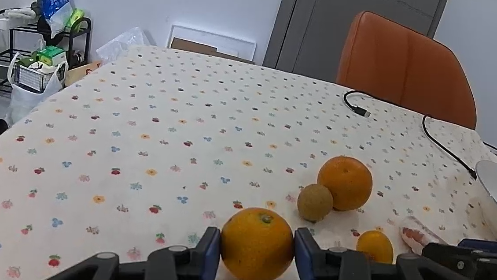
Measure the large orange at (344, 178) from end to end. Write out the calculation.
True size ≈ 4.2 cm
Edge pixels: (332, 158), (361, 205)
Size in the image = √((361 - 332)² + (205 - 158)²) = 55 px
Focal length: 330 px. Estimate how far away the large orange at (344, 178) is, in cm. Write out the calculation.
Distance from the camera = focal length × true size / size in the image = 330 × 4.2 / 55 = 25.2 cm
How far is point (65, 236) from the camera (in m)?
0.15
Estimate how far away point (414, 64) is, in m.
0.73
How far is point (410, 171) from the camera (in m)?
0.34
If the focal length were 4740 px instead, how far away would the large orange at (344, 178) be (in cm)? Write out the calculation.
Distance from the camera = focal length × true size / size in the image = 4740 × 4.2 / 55 = 362.0 cm
